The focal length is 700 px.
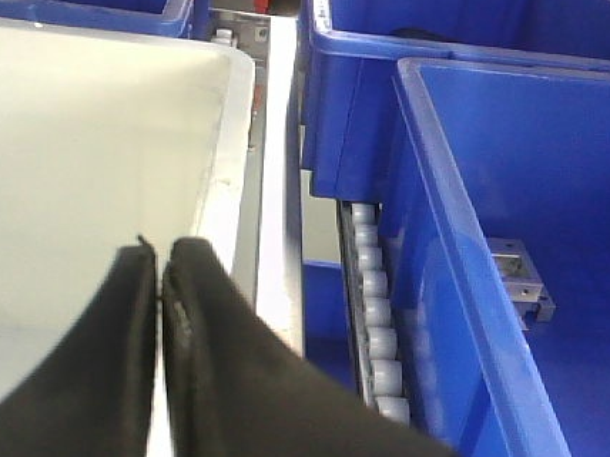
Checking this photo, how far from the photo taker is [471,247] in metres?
0.36

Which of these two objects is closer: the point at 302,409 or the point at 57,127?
the point at 302,409

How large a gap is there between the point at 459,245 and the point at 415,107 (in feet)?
0.56

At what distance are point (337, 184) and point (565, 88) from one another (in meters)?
0.20

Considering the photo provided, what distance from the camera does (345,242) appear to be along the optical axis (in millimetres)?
616

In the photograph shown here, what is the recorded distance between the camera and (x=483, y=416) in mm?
300

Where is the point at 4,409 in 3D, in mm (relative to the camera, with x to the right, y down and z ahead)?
(-32, 19, 73)

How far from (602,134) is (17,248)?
0.46 meters

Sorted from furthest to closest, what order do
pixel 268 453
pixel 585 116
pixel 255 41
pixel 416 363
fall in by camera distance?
pixel 255 41
pixel 585 116
pixel 416 363
pixel 268 453

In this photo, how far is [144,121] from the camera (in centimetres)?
38.0

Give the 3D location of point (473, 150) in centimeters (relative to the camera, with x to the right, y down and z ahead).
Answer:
(13.9, -6.5, 58.5)

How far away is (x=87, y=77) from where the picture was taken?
366mm

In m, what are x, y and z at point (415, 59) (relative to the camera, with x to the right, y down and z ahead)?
(0.088, -0.136, 0.569)

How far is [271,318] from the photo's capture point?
1.399 ft

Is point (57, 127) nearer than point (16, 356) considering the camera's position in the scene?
Yes

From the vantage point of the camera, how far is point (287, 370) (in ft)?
0.27

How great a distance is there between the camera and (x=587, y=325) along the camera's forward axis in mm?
547

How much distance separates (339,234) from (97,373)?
1.846 ft

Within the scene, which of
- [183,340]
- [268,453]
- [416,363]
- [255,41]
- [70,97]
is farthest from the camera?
[255,41]

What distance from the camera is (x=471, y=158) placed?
588mm

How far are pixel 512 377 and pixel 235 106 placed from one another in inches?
7.07

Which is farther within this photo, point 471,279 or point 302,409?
point 471,279

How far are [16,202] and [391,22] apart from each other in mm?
663
